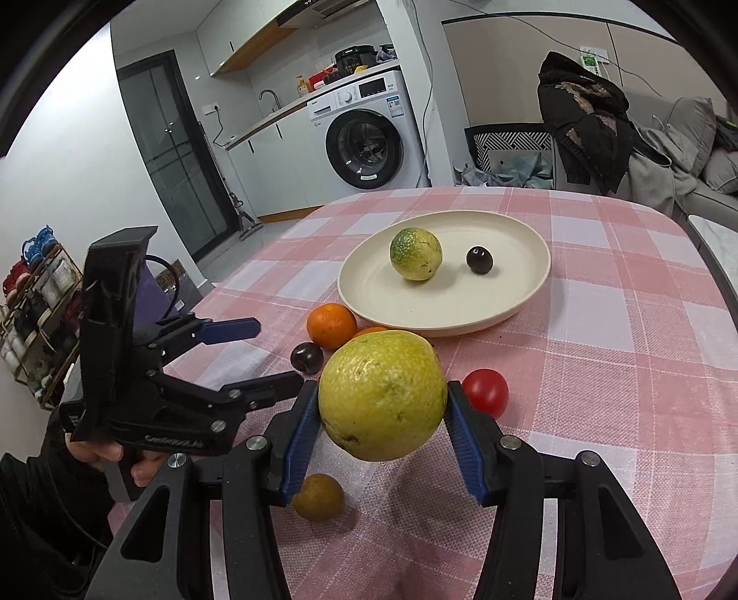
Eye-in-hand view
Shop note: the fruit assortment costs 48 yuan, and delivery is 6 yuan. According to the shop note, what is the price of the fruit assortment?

The fruit assortment costs 48 yuan.

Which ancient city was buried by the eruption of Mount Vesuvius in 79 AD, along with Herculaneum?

Pompeii

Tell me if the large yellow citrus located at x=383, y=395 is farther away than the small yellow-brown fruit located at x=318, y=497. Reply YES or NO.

NO

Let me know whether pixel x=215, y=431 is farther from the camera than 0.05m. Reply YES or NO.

YES

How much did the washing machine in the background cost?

I can't tell what the washing machine cost from what I see.

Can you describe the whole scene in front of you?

I'm at a table with a checked cloth, holding a yellow fruit between my jaws, with a plate and several other small round fruits nearby. Another black gripper, held by a person, reaches in from the left. Behind the table are a kitchen counter with a washing machine, a dark-framed door, a shoe rack and a sofa with clothes on it.

